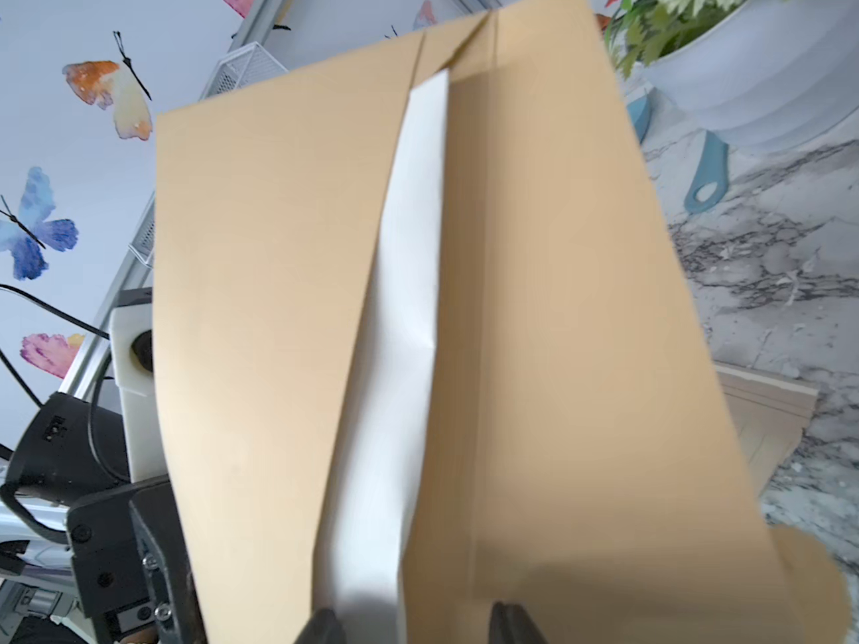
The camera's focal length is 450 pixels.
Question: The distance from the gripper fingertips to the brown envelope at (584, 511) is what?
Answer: 4.5 centimeters from the fingertips.

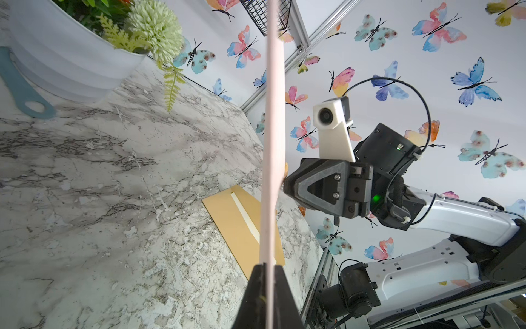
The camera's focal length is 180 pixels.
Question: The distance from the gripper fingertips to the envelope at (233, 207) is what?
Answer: 34.3 centimeters from the fingertips.

